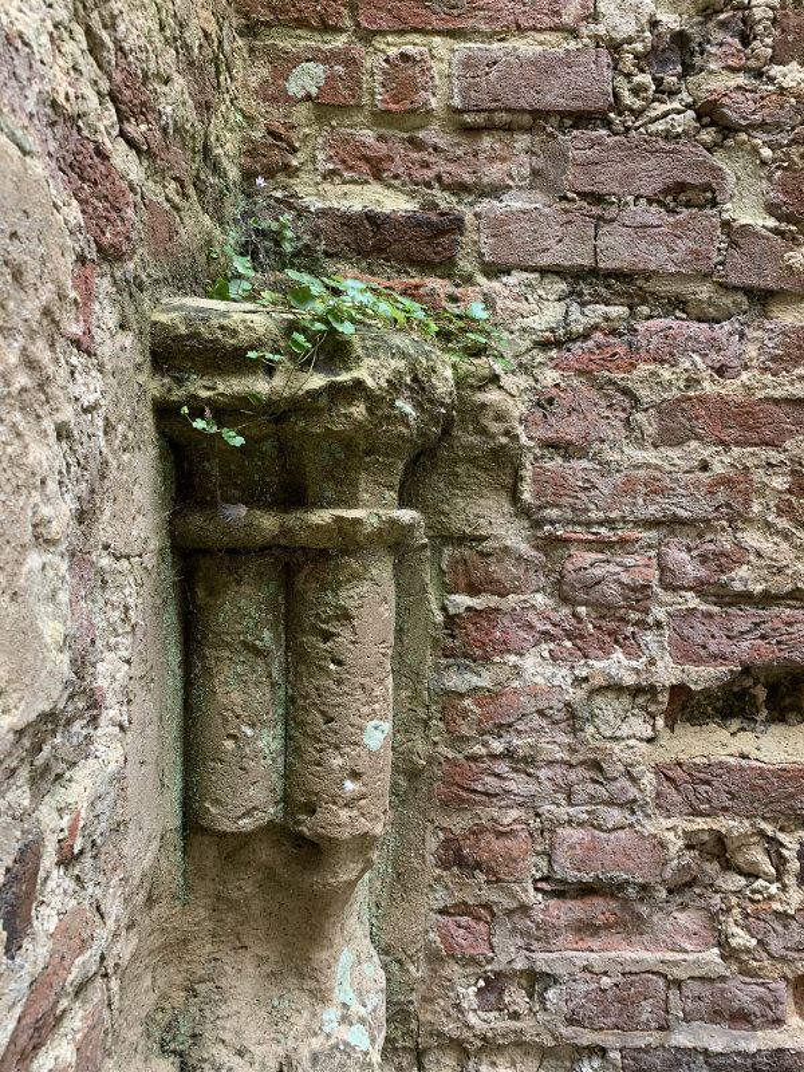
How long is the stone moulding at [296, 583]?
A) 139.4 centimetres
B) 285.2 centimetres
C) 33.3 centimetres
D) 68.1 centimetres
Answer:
D
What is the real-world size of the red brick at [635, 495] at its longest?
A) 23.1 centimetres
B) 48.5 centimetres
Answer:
A
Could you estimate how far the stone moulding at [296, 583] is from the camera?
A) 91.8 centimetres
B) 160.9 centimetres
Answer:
A
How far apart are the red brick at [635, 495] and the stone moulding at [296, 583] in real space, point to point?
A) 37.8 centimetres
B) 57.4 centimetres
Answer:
A
